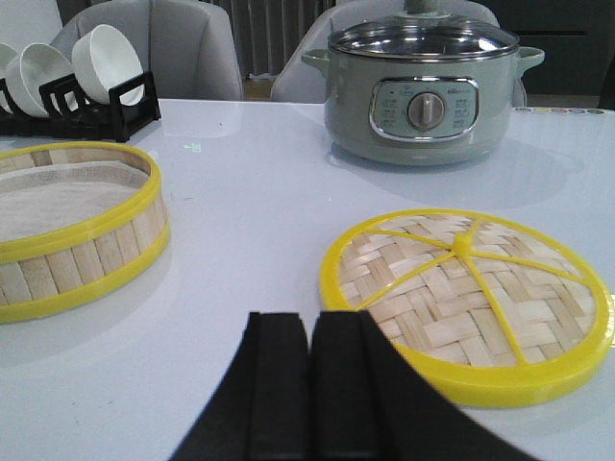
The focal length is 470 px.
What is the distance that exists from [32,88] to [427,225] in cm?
61.6

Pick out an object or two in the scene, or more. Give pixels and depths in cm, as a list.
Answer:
- flat woven lid [470,299]: 32.7 cm

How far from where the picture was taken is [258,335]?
102 mm

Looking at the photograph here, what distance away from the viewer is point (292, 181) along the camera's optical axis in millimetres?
581

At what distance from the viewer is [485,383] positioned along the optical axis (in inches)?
11.01

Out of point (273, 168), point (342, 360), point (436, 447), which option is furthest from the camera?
point (273, 168)

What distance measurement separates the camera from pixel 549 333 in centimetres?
31.0

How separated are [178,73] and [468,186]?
2.316ft

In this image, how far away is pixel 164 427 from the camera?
0.934 feet

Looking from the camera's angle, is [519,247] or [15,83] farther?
[15,83]

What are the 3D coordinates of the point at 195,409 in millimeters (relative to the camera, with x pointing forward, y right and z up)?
(295, -67, -118)

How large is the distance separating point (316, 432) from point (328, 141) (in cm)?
63.6

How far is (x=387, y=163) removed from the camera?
2.025ft

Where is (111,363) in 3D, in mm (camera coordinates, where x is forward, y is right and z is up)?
(330, -133, -100)

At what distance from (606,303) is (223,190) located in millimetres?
394

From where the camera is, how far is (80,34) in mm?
1015

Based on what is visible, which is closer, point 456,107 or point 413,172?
point 456,107

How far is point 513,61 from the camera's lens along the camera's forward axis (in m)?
0.56
